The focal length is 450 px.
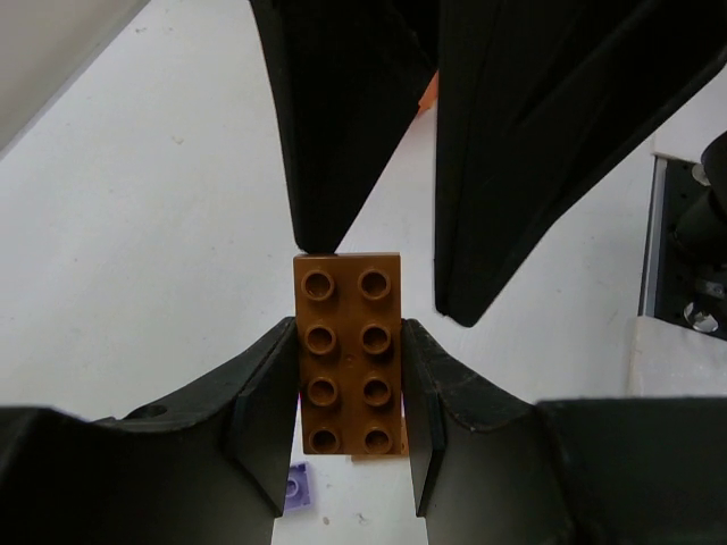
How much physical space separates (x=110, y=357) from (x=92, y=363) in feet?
0.054

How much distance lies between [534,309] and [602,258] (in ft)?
0.308

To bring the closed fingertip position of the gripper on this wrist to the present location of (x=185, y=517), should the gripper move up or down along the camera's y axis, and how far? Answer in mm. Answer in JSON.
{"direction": "down", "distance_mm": 17}

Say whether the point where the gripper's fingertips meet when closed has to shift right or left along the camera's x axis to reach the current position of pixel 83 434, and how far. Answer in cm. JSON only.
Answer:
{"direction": "left", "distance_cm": 2.1}

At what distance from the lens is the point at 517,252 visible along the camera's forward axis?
0.308ft

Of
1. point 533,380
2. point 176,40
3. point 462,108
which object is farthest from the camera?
point 176,40

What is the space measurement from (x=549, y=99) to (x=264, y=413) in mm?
84

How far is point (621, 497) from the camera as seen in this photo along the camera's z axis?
30mm

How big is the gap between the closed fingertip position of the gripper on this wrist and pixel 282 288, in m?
0.286

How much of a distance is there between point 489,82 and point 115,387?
1.357 ft

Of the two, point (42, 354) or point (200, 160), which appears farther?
point (200, 160)

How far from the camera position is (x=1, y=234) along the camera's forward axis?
457mm

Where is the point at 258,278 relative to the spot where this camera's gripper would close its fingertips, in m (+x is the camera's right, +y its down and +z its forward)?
(-0.099, -0.016, 0.281)

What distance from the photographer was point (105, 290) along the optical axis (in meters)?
0.427

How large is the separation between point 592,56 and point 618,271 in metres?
0.410

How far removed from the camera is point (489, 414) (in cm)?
6.9

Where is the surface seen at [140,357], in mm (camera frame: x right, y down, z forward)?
(-204, 70, 397)

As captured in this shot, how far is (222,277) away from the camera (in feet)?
1.415

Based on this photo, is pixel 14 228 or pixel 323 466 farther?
pixel 14 228

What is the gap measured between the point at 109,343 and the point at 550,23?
17.18 inches

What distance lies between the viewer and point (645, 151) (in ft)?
1.630

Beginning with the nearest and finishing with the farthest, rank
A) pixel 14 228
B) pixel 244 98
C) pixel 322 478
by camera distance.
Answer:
pixel 322 478 → pixel 14 228 → pixel 244 98

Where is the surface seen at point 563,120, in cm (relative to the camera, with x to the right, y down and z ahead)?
(3.7, -3.0, 8.3)

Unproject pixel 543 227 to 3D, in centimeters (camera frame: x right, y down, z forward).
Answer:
(3.8, -1.1, 9.5)

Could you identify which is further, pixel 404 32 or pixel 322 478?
pixel 322 478

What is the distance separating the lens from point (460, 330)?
1.329ft

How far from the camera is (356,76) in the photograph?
13.0 centimetres
